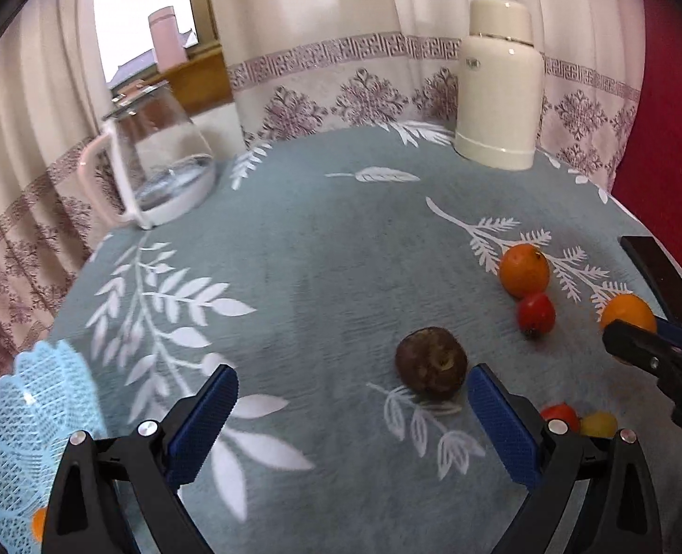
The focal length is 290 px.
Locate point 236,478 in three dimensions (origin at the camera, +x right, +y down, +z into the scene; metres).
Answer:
(-0.059, 0.111, 0.123)

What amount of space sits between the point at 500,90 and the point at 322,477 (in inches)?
16.28

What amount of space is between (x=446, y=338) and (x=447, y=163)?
277 millimetres

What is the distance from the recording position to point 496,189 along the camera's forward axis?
285 mm

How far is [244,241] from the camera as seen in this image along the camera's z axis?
0.27 m

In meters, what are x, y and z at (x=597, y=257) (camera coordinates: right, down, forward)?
(0.243, -0.021, 0.193)

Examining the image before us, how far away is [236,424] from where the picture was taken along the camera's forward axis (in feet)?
0.48

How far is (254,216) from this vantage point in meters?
0.30

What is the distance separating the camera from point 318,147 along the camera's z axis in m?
0.41

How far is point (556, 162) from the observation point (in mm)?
327

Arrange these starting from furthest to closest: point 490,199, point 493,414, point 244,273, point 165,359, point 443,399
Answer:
point 490,199
point 244,273
point 165,359
point 443,399
point 493,414

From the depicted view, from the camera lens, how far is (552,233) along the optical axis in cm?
22.2

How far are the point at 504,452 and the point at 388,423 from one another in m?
0.08

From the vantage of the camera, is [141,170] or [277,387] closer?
[277,387]

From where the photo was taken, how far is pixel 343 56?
0.42 m

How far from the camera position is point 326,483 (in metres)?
0.12

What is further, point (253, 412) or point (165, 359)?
point (165, 359)

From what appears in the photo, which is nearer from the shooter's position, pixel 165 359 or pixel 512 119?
pixel 165 359

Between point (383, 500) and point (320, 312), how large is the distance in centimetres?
12.8

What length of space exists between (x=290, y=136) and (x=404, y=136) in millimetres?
224

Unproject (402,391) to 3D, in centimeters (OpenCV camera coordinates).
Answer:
(3.4, 6.4, 15.1)

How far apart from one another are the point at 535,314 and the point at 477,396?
0.287 ft

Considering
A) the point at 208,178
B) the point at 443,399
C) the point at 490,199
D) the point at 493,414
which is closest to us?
the point at 493,414
